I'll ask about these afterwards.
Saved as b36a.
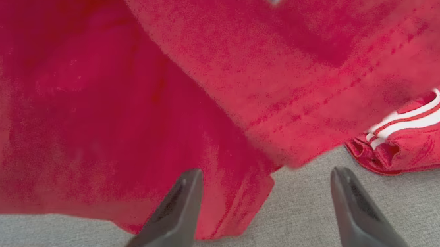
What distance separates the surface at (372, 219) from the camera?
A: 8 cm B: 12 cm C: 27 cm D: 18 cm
A: 8 cm
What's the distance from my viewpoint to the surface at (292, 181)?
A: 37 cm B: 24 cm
B: 24 cm
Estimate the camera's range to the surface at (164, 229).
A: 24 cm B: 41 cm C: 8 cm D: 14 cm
C: 8 cm
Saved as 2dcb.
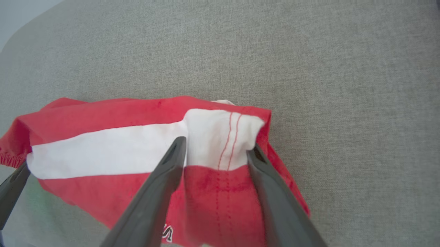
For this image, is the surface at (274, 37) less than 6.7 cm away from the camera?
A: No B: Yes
A: No
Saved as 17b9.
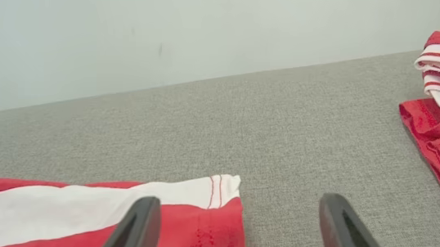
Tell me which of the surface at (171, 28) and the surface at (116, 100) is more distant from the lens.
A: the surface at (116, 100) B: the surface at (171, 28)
B: the surface at (171, 28)
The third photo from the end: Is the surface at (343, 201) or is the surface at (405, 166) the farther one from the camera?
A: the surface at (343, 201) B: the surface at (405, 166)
B: the surface at (405, 166)
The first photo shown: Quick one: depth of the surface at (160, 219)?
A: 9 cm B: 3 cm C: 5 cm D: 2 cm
A: 9 cm
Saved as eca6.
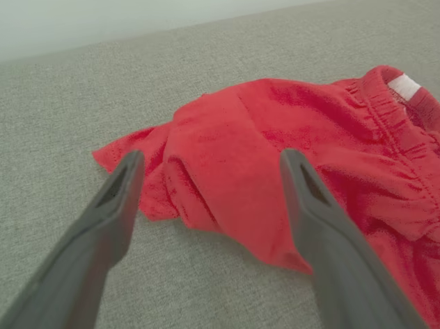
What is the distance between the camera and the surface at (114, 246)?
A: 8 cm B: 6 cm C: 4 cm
A: 8 cm
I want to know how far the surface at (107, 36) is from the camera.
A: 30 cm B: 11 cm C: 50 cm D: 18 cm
C: 50 cm
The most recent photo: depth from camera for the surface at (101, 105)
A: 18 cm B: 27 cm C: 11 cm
B: 27 cm
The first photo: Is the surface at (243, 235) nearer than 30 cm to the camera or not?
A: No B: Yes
B: Yes
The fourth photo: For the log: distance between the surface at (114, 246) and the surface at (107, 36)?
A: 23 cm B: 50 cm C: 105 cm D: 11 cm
B: 50 cm
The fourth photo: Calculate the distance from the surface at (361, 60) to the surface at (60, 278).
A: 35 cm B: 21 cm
A: 35 cm
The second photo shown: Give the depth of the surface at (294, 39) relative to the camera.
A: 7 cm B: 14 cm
B: 14 cm
